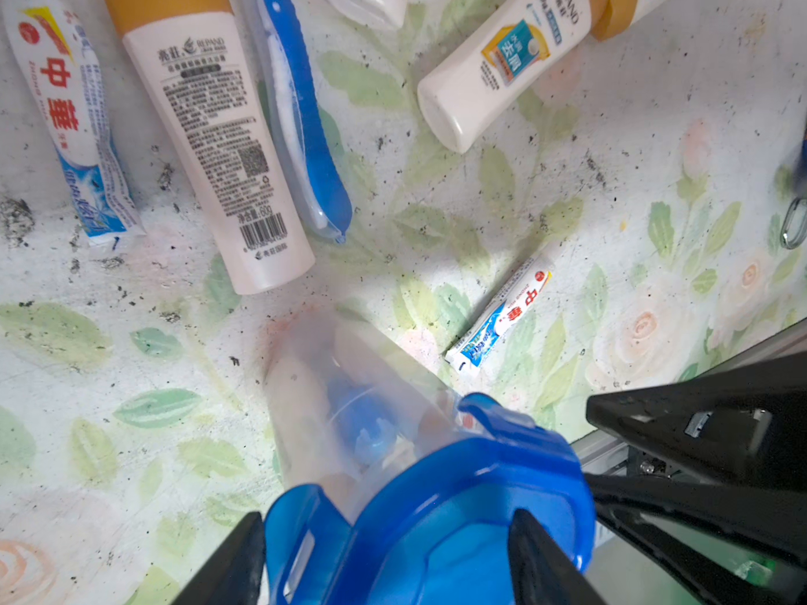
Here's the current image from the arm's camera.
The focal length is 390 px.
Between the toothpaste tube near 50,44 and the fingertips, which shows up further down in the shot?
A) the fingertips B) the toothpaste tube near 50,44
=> A
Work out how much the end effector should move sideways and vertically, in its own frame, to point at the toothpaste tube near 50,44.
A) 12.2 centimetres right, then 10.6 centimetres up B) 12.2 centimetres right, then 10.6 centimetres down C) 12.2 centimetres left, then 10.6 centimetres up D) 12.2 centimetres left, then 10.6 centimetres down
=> C
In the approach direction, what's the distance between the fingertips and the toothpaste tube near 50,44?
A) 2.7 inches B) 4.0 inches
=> B
